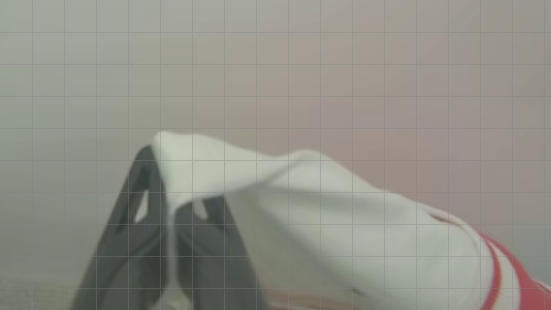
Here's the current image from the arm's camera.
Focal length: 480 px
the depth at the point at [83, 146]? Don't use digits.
thirty-four centimetres
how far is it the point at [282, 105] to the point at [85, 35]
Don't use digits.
fourteen centimetres
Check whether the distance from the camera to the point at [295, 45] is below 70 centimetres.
yes
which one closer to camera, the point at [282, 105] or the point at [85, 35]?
the point at [85, 35]
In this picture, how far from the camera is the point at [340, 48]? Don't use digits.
thirty-two centimetres
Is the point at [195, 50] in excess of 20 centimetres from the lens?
yes
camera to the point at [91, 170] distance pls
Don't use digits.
thirty-five centimetres
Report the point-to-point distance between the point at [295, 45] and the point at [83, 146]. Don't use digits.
seventeen centimetres
